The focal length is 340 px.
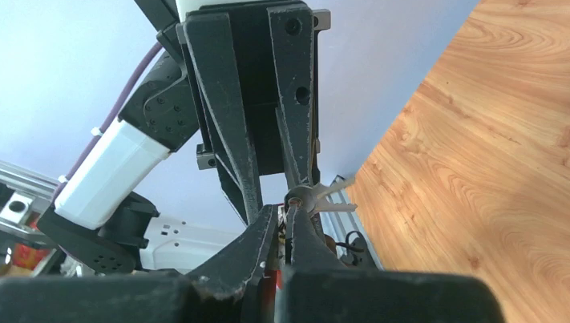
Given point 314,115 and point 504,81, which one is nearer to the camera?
point 314,115

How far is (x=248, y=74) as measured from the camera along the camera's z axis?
7.09 inches

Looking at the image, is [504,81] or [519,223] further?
[504,81]

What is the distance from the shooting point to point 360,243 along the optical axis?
587 mm

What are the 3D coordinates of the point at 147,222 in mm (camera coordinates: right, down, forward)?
(-179, 79, 447)

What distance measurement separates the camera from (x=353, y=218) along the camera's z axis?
2.139ft

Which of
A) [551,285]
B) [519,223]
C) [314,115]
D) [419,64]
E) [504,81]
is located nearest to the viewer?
[314,115]

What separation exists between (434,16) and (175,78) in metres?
0.559

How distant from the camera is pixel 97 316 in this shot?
0.104ft

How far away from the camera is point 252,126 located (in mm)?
193

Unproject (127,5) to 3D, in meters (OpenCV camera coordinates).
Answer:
(-0.268, -0.266, 0.595)

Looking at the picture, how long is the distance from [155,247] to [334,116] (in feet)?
1.461

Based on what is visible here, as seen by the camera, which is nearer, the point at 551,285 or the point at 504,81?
the point at 551,285

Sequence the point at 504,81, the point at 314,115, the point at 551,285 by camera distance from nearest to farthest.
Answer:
the point at 314,115 < the point at 551,285 < the point at 504,81

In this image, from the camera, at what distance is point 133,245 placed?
425 millimetres

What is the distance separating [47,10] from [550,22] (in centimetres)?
76.5

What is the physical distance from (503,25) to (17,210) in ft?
3.061

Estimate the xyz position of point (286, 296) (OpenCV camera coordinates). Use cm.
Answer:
(0.0, 1.3, 3.3)

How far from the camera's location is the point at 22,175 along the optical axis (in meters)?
0.708

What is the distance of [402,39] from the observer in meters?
0.661

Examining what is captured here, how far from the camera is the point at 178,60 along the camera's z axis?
0.263m

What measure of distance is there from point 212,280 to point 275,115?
13.2cm

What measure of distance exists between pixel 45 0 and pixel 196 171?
1.289 feet
